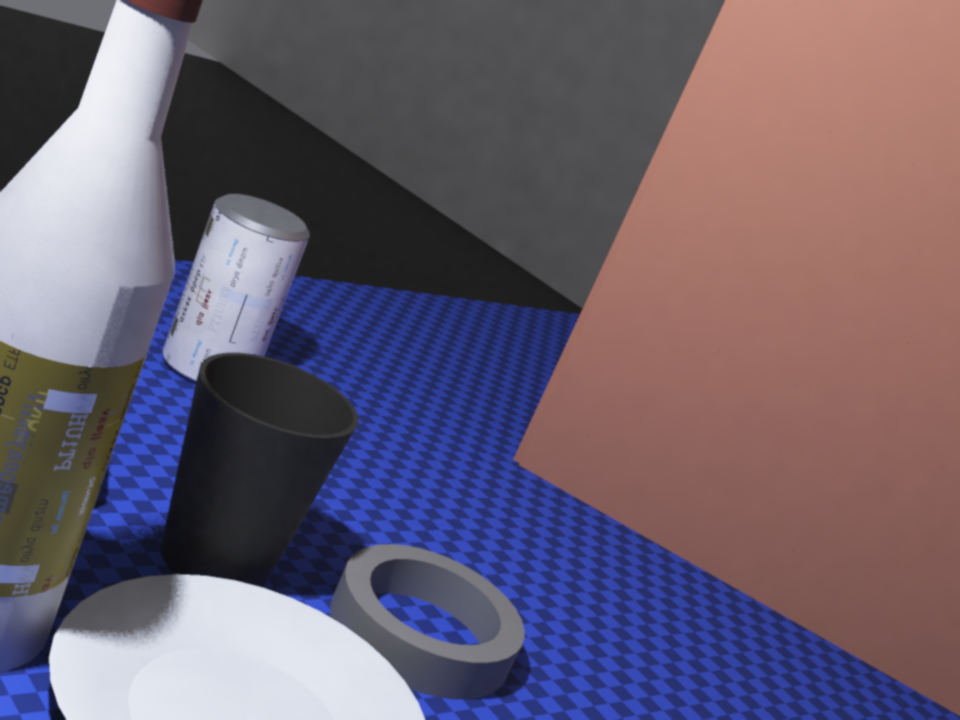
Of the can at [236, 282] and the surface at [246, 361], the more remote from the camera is the can at [236, 282].
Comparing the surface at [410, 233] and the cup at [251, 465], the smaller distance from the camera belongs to the cup at [251, 465].
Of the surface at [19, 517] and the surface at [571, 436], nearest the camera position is the surface at [19, 517].
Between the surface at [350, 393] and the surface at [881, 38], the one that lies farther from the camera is the surface at [350, 393].
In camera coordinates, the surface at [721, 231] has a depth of 90.7 centimeters.
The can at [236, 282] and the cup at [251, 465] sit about 24.9 centimeters from each other.
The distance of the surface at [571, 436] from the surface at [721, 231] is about 18.7 centimeters.
